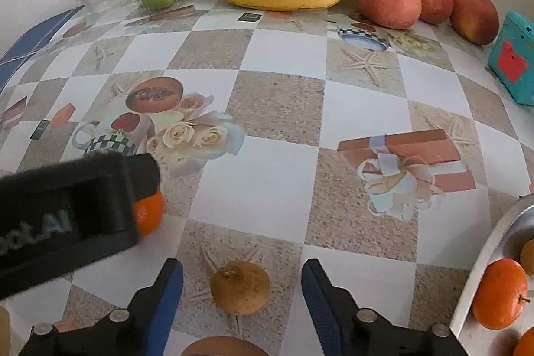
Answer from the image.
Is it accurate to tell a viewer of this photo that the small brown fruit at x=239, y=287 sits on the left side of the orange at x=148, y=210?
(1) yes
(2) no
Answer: 2
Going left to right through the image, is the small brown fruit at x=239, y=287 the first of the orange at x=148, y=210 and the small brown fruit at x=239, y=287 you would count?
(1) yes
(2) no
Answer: 2
